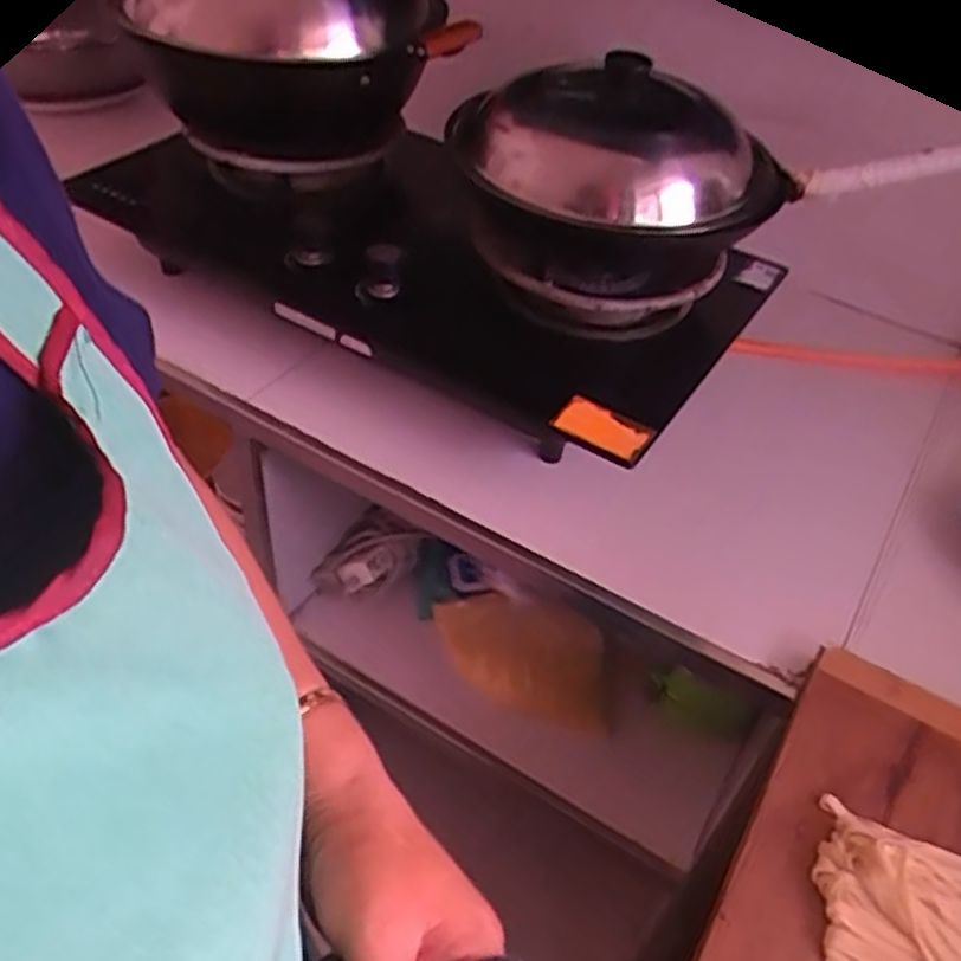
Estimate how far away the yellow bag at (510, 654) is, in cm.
109.5
